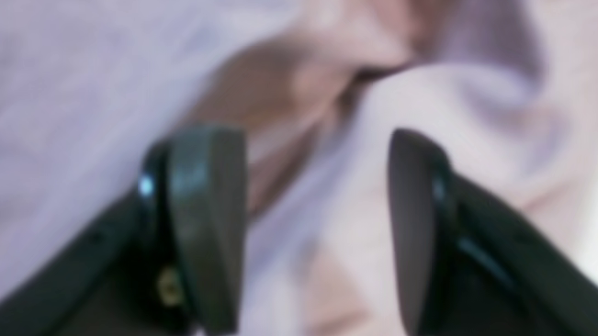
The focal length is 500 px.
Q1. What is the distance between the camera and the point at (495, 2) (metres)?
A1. 0.184 metres.

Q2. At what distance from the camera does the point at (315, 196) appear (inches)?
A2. 7.5 inches.

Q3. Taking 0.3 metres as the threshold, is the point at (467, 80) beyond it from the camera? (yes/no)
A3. No.

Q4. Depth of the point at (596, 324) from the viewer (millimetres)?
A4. 59 millimetres.

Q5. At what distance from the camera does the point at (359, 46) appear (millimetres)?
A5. 185 millimetres.

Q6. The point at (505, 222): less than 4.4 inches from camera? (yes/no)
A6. Yes.

